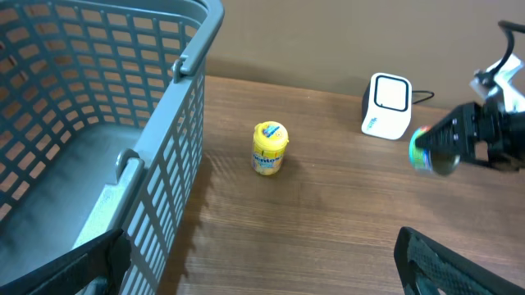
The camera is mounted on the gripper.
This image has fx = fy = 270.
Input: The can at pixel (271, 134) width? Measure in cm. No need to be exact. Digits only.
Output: 5
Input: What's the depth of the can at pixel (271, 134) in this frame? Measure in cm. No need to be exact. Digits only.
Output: 43
